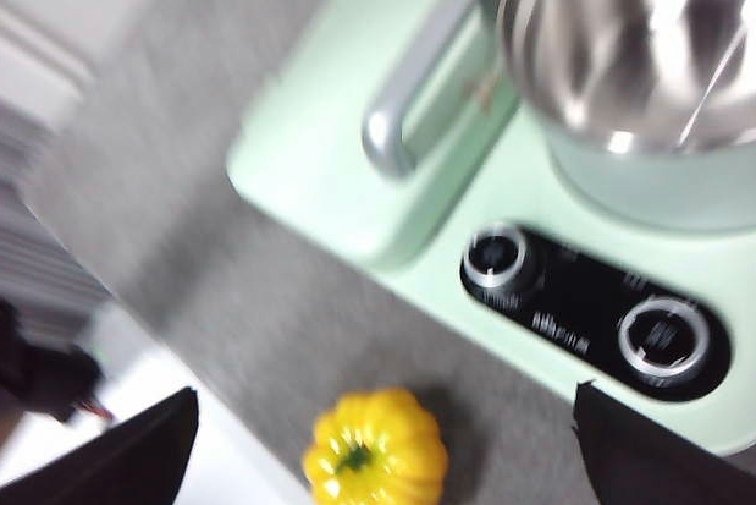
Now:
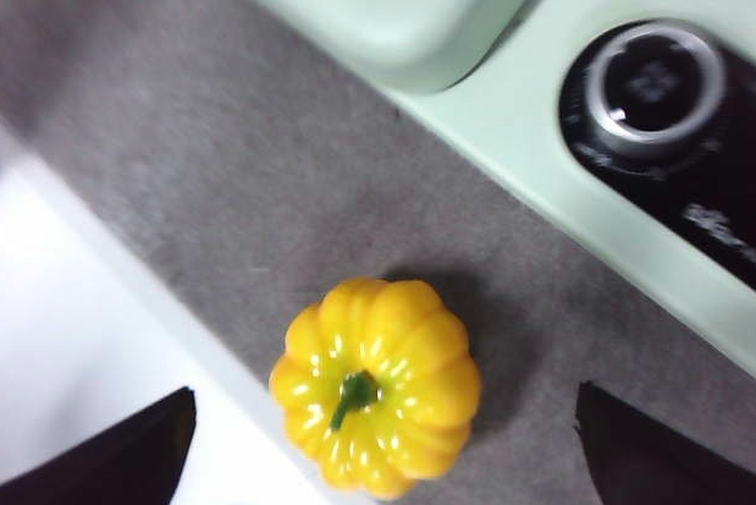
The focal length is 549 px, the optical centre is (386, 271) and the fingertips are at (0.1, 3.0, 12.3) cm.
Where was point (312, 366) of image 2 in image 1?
[330, 446]
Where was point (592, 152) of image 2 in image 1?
[481, 296]
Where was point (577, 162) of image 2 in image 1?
[477, 303]
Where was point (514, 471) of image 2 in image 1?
out of view
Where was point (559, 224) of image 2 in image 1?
[481, 343]
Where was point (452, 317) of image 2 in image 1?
[423, 408]
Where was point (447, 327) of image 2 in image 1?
[417, 412]
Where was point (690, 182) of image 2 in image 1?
[535, 303]
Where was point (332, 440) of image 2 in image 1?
[342, 498]
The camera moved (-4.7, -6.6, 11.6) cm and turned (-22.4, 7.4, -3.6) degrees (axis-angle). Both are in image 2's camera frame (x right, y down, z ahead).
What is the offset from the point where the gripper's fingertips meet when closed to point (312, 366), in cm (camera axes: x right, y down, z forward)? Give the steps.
In image 1: (330, 446)
Lens distortion: small
Without the rotation = (330, 446) rotated by (22.4, -7.4, 3.6) degrees = (256, 221)
Shift in y = 221 - 366 = -145 px
Pixels from centre = 221 - 271 = -50 px
Depth = (focal length · move down - pixels from centre · move ahead) / shift = (549 · (-6.6) - (-50) · 11.6) / (-145) = (-3623.4 - (-580)) / (-145) = -3043.4 / (-145) = 21.0 cm
Right of the camera = (x - centre x) · depth / focal length = (312 - 386) · 21.0 / 549 = -2.8 cm
Down from the camera = (y - centre y) · depth / focal length = (366 - 271) · 21.0 / 549 = 3.6 cm
From the fingertips = (right, down, depth) - fingertips = (-2.8, 3.6, 21.0) - (0.1, 3.0, 12.3) = (-2.9, 0.6, 8.7) cm
Would closing now pinch that exact spot? no
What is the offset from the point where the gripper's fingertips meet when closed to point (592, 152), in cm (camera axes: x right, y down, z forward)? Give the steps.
In image 1: (481, 296)
Lens distortion: small
Without the rotation = (481, 296) rotated by (22.4, -7.4, 3.6) degrees = (417, 79)
Shift in x = 417 - 592 = -175 px
Pixels from centre = 417 - 386 = 31 px
Depth = (focal length · move right - pixels from centre · move ahead) / shift = (549 · (-4.7) - 31 · 11.6) / (-175) = (-2580.3 - 359.6) / (-175) = -2939.9 / (-175) = 16.8 cm
Right of the camera = (x - centre x) · depth / focal length = (592 - 386) · 16.8 / 549 = 6.3 cm
Down from the camera = (y - centre y) · depth / focal length = (152 - 271) · 16.8 / 549 = -3.6 cm
From the fingertips = (right, down, depth) - fingertips = (6.3, -3.6, 16.8) - (0.1, 3.0, 12.3) = (6.2, -6.6, 4.5) cm
Would closing now pinch that exact spot? no
